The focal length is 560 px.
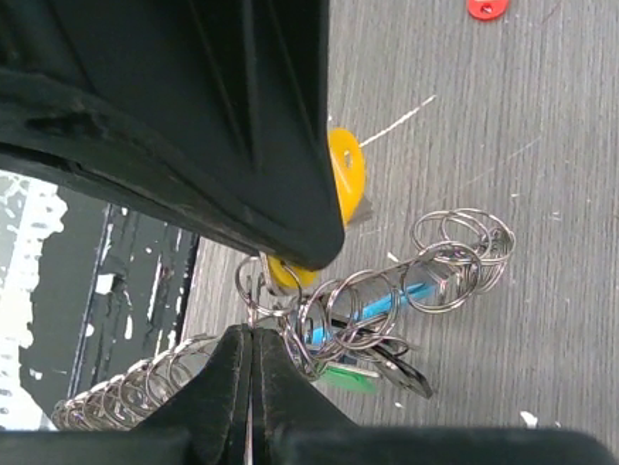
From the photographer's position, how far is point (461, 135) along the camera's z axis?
324 mm

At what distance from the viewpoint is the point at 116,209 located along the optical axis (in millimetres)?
350

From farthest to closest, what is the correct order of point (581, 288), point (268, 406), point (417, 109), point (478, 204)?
point (417, 109)
point (478, 204)
point (581, 288)
point (268, 406)

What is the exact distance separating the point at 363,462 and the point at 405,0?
360mm

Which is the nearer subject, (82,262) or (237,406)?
(237,406)

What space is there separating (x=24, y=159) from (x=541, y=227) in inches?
10.82

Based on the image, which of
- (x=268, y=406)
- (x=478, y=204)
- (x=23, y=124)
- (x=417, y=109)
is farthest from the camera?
(x=417, y=109)

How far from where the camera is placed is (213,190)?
0.295ft

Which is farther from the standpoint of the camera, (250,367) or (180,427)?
(250,367)

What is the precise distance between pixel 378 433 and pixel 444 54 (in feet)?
1.09

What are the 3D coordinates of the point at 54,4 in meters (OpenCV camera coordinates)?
(-0.031, -0.028, 0.068)

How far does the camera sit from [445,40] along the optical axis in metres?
0.34

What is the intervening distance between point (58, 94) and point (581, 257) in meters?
0.29

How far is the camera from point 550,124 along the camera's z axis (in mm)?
317

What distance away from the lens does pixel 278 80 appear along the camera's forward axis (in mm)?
111

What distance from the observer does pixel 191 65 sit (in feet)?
0.30

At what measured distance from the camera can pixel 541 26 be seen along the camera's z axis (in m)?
0.33

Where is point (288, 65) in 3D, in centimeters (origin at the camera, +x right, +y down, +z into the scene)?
(-0.4, -3.3, 11.4)

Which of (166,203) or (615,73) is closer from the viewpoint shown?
(166,203)

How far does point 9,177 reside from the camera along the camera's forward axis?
14.59 inches

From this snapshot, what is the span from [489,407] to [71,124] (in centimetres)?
26.6

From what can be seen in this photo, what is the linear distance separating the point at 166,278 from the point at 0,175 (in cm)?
15.1

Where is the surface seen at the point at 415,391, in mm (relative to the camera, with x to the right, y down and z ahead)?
(55, 83, 288)
